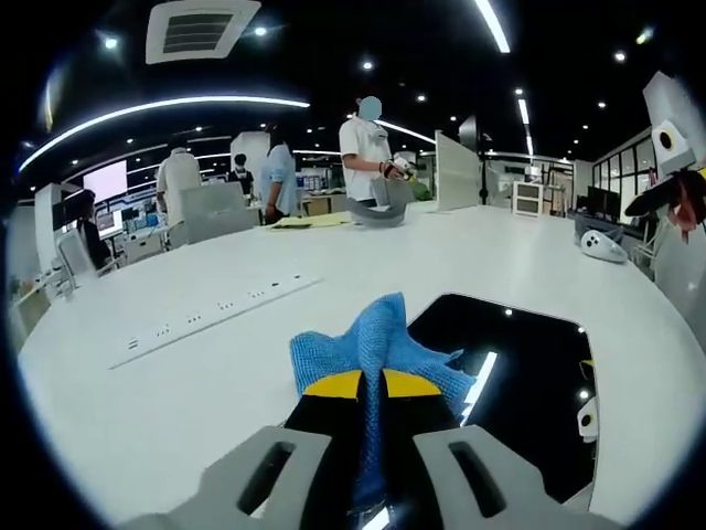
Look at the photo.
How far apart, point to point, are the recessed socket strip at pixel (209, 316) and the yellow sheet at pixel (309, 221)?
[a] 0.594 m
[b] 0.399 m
a
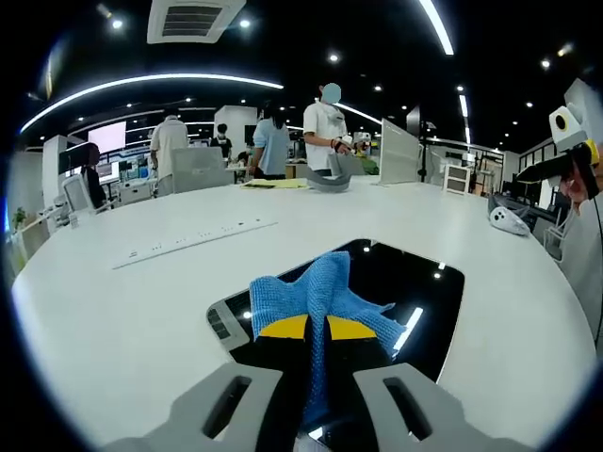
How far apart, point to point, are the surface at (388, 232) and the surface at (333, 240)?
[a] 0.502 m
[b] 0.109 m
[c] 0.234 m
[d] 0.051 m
b
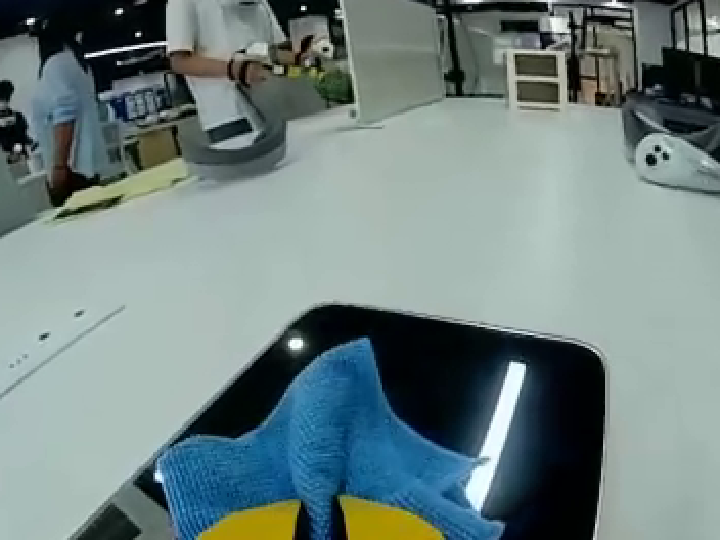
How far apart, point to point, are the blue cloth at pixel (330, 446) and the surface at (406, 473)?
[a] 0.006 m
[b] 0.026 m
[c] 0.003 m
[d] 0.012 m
b
